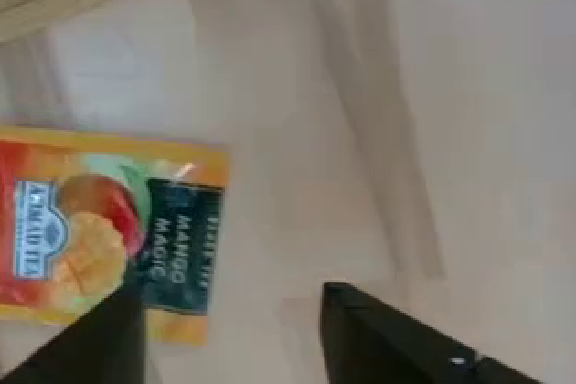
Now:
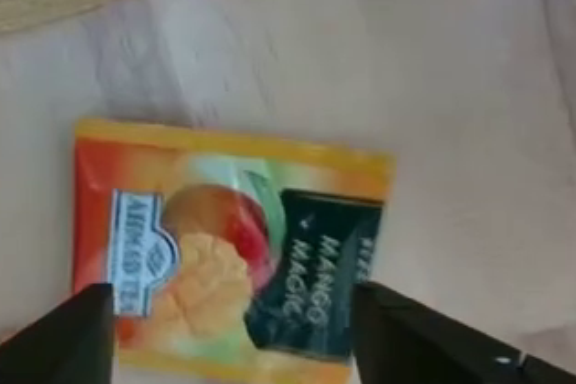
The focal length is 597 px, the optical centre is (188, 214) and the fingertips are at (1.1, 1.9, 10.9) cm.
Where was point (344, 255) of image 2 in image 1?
[195, 229]
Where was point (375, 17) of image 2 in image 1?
[211, 53]
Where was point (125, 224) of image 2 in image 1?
[28, 205]
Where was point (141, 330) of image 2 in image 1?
[43, 290]
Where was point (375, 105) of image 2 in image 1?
[214, 116]
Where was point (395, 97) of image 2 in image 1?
[229, 111]
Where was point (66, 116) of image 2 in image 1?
out of view
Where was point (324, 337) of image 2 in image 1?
[183, 295]
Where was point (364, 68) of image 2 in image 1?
[205, 89]
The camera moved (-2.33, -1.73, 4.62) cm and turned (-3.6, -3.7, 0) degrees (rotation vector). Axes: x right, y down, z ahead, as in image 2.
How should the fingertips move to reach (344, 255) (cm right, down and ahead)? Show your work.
In image 1: (195, 229)
Lens distortion: small
Corrected for the turn = (195, 229) rotated by (3.6, 3.7, 0) degrees = (234, 191)
Disparity in x = 234 - 344 = -110 px
Pixels from centre = 234 - 188 = 46 px
Depth = (focal length * move right - pixels from centre * move ahead) / disparity = (597 * (-2.33) - 46 * 4.62) / (-110) = (-1391.01 - 212.52) / (-110) = -1603.53 / (-110) = 14.6 cm
Right of the camera = (x - centre x) * depth / focal length = (344 - 188) * 14.6 / 597 = 3.8 cm
Down from the camera = (y - centre y) * depth / focal length = (255 - 214) * 14.6 / 597 = 1.0 cm
Offset = (right, down, depth) - fingertips = (3.8, 1.0, 14.6) - (1.1, 1.9, 10.9) = (2.7, -0.9, 3.7) cm
Is that point where the fingertips would close? no
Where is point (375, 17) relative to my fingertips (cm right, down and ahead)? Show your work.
In image 1: (211, 53)
Lens distortion: small
Corrected for the turn = (211, 53) rotated by (3.6, 3.7, 0) degrees = (251, 11)
Disparity in x = 251 - 375 = -124 px
Pixels from centre = 251 - 188 = 63 px
Depth = (focal length * move right - pixels from centre * move ahead) / disparity = (597 * (-2.33) - 63 * 4.62) / (-124) = (-1391.01 - 291.06) / (-124) = -1682.07 / (-124) = 13.6 cm
Right of the camera = (x - centre x) * depth / focal length = (375 - 188) * 13.6 / 597 = 4.3 cm
Down from the camera = (y - centre y) * depth / focal length = (17 - 214) * 13.6 / 597 = -4.5 cm
Offset = (right, down, depth) - fingertips = (4.3, -4.5, 13.6) - (1.1, 1.9, 10.9) = (3.2, -6.4, 2.7) cm
Is that point where the fingertips would close? no
